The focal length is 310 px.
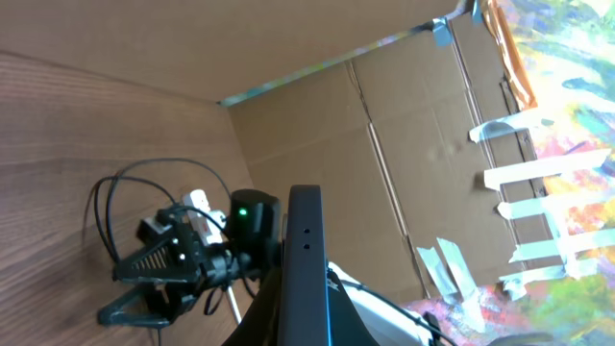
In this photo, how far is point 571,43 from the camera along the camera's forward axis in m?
0.859

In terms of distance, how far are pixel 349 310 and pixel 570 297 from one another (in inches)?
48.00

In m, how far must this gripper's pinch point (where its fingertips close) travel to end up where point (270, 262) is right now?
0.348

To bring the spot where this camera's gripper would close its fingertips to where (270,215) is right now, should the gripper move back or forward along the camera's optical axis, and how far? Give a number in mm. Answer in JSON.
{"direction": "forward", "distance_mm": 334}

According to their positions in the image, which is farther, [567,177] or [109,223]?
[567,177]

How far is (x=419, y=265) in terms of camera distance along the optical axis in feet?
3.315

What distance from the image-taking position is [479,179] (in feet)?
3.101

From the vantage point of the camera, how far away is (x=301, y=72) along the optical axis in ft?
3.267

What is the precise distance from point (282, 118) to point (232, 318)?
62.2 cm

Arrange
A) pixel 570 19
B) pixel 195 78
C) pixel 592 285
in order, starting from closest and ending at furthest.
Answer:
pixel 195 78 → pixel 570 19 → pixel 592 285

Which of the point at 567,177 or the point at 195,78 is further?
the point at 567,177

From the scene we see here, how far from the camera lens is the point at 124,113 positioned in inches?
23.76

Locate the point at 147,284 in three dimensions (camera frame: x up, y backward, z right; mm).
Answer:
(-149, -414, -215)

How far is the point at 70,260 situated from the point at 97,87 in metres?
0.312

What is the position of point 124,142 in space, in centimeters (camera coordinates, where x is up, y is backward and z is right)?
(5.7, -58.0, -34.4)

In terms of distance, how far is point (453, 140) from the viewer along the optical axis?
94.7 cm

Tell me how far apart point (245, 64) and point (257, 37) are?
13.6 centimetres

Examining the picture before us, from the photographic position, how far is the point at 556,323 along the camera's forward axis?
37.47 inches

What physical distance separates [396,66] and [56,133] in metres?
0.856

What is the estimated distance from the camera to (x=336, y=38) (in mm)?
809

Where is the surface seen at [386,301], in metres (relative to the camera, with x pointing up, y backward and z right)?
(-0.188, -0.457, 0.115)

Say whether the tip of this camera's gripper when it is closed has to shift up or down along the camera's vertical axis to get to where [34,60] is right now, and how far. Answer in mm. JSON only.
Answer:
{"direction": "up", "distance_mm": 203}

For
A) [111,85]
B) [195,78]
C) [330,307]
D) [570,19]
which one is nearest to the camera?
[330,307]

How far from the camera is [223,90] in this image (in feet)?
2.977

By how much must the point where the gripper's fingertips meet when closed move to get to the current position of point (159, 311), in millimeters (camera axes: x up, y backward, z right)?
(-144, -303, -190)

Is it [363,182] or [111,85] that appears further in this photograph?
[363,182]

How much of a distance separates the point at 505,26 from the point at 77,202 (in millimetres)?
1095
